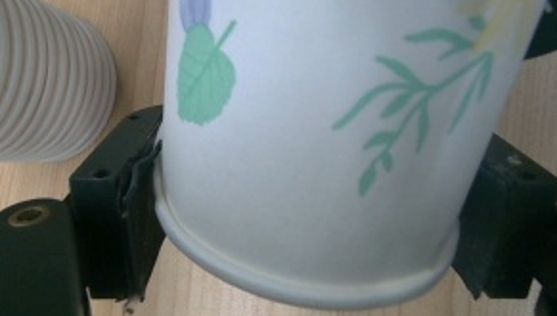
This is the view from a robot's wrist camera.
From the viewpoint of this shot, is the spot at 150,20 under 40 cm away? yes
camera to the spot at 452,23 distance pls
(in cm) 4.2 cm
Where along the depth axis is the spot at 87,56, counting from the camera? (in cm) 17.5 cm
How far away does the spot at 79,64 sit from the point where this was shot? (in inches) 6.7 in
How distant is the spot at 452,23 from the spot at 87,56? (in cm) 16.9 cm
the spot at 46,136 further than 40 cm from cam no
